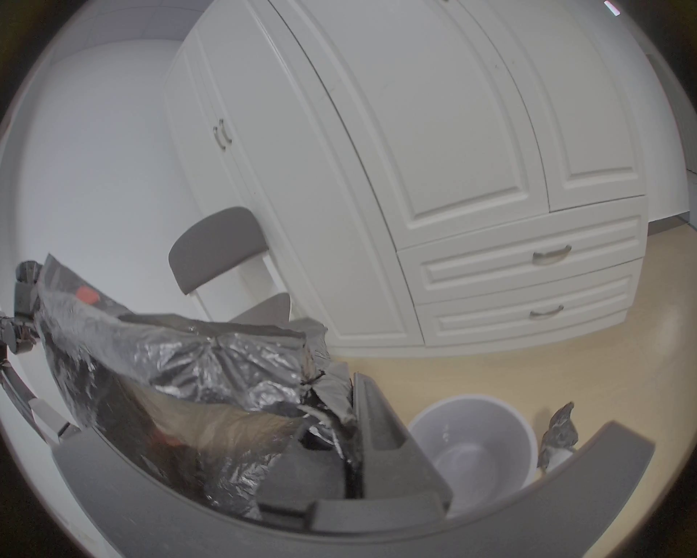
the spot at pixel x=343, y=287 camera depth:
63.6 cm.
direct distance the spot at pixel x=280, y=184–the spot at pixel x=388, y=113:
36.4 cm.
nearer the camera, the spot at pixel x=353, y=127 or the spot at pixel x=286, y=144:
The spot at pixel x=353, y=127.
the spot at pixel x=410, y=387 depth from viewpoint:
58.8 cm.
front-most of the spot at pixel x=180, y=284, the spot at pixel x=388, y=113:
The spot at pixel x=388, y=113.
